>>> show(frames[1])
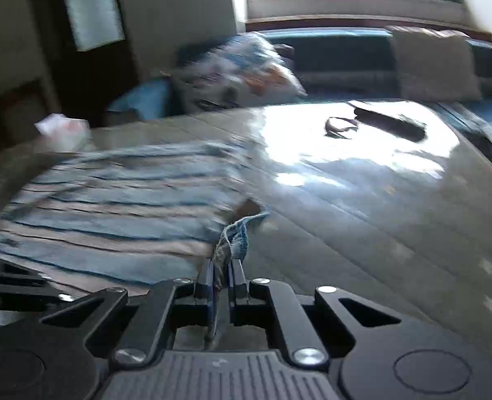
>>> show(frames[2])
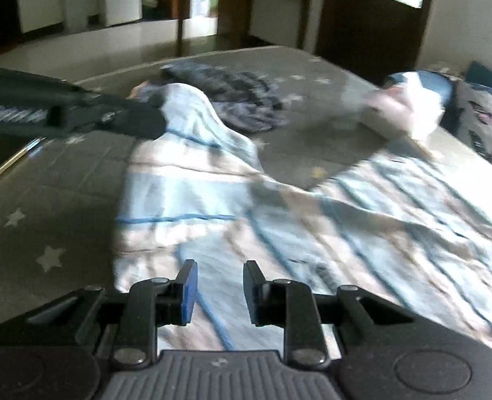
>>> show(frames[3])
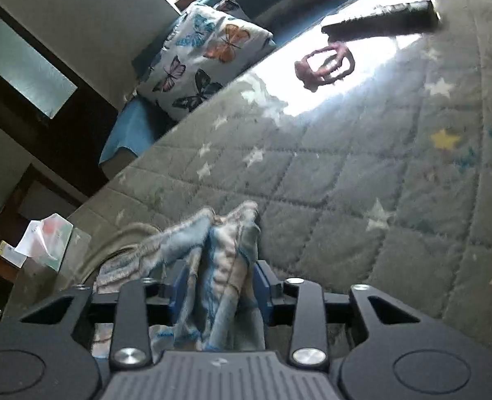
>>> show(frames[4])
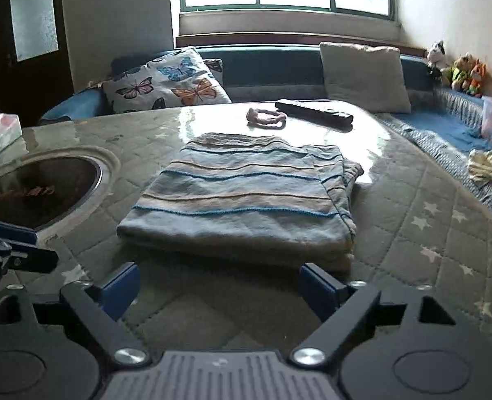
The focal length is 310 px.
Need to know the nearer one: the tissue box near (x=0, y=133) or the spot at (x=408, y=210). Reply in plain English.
Between the tissue box near (x=0, y=133) and the spot at (x=408, y=210), the one more in the foreground is the spot at (x=408, y=210).
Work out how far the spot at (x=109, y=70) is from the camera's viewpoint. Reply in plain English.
The camera is separated from the spot at (x=109, y=70) by 1.859 meters.
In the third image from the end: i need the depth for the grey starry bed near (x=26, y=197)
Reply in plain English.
Measured from the camera, the grey starry bed near (x=26, y=197) is 0.245 meters away.
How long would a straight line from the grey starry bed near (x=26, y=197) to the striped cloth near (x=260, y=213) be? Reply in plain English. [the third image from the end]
Between the grey starry bed near (x=26, y=197) and the striped cloth near (x=260, y=213), the distance is 0.227 meters.
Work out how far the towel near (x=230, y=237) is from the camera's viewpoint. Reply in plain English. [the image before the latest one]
Measured from the camera, the towel near (x=230, y=237) is 0.181 meters away.
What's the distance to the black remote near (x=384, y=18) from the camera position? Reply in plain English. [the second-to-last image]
Relative to the camera, the black remote near (x=384, y=18) sits at a depth of 0.292 meters.
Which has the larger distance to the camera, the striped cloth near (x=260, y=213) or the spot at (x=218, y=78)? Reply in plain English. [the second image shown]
Out of the striped cloth near (x=260, y=213) and the spot at (x=218, y=78), the one further from the camera is the spot at (x=218, y=78).
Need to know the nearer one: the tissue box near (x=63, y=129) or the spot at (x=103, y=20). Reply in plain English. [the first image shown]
Between the tissue box near (x=63, y=129) and the spot at (x=103, y=20), the one more in the foreground is the tissue box near (x=63, y=129).
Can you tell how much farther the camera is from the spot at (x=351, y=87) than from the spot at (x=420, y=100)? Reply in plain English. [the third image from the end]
Taking the spot at (x=420, y=100) as the reference, the spot at (x=351, y=87) is farther away by 0.171 meters.
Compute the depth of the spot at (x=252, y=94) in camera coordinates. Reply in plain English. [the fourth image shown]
From where the picture was taken, the spot at (x=252, y=94) is about 1.904 meters away.
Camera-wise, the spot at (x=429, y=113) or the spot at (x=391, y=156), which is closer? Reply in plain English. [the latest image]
From the camera's viewpoint, the closer of the spot at (x=429, y=113) and the spot at (x=391, y=156) is the spot at (x=391, y=156).
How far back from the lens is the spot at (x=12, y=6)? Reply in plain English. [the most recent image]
The spot at (x=12, y=6) appears at a camera distance of 1.659 meters.
